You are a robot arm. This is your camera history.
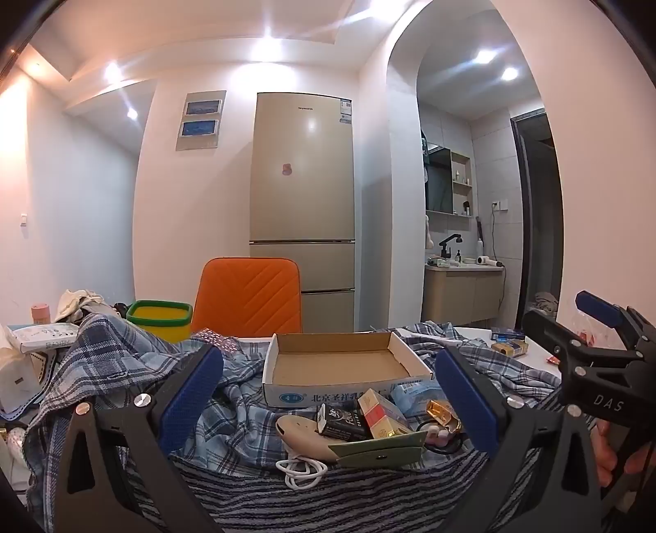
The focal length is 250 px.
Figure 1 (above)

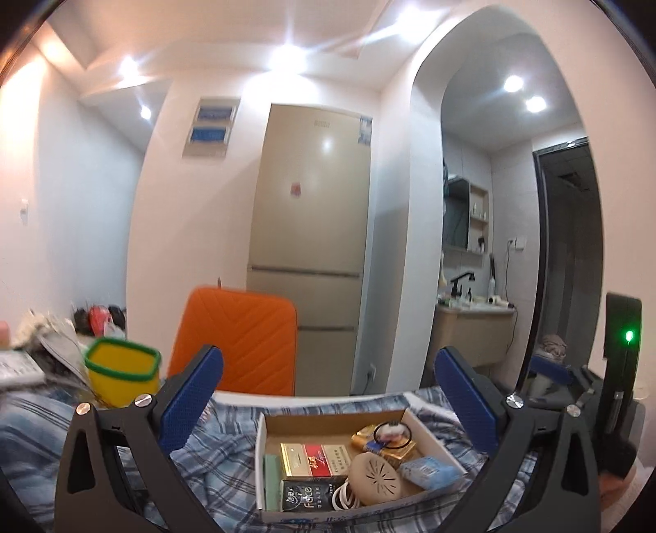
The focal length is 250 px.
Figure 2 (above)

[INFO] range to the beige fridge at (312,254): 1.092 m
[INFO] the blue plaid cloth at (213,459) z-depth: 0.226 m
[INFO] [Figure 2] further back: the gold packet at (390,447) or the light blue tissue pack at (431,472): the gold packet
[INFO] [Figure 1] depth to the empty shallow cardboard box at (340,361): 0.449 m
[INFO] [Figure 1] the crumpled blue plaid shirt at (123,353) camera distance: 0.142 m
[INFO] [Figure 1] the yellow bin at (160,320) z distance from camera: 0.381 m
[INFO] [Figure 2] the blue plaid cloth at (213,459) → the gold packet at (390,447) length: 0.236 m
